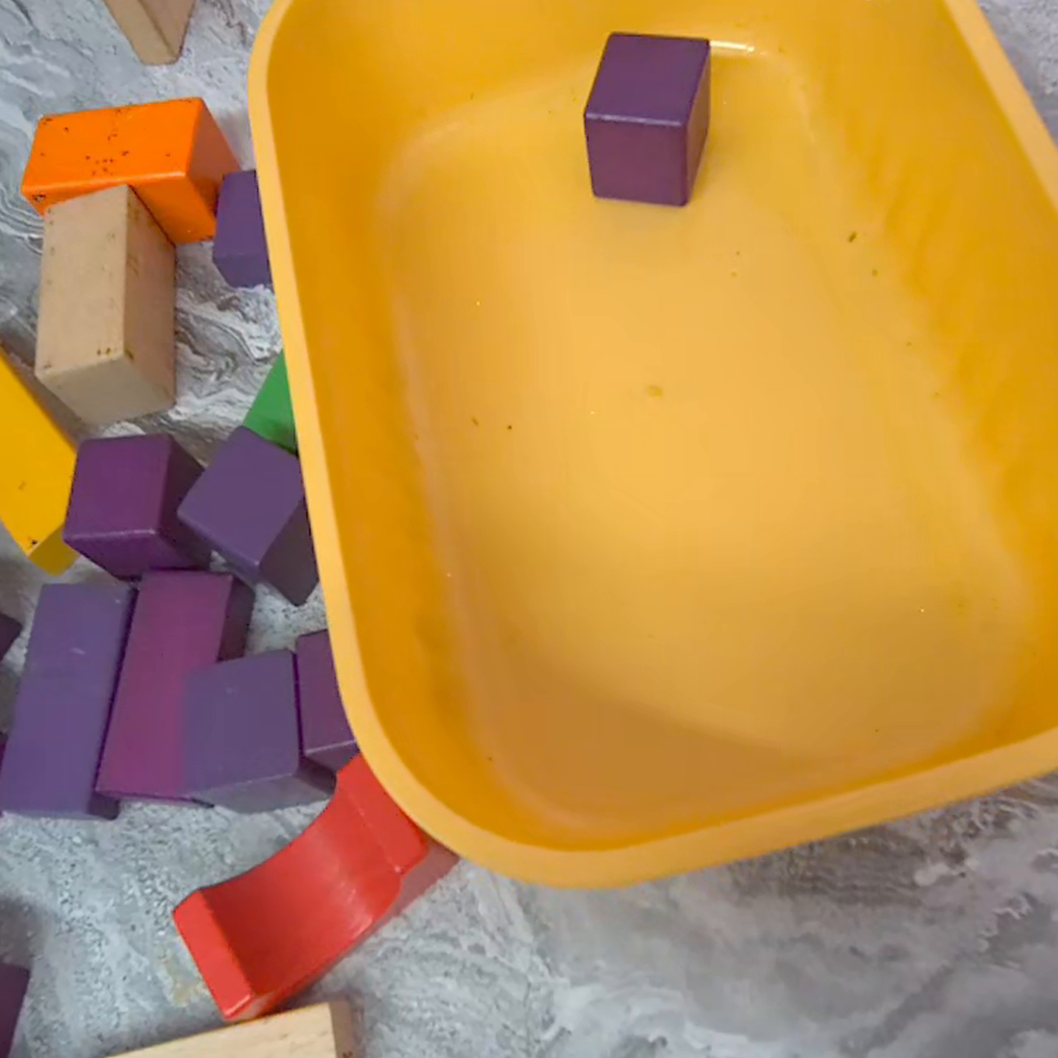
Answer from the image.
> With pixel columns counted from the left edge, is the centre column minus the yellow-orange storage bin at 770,496's column positive or negative?
negative
> A puck slides from the yellow-orange storage bin at 770,496 horizontally toward the right border of the image. Will it go over the image's central vertical line?
no
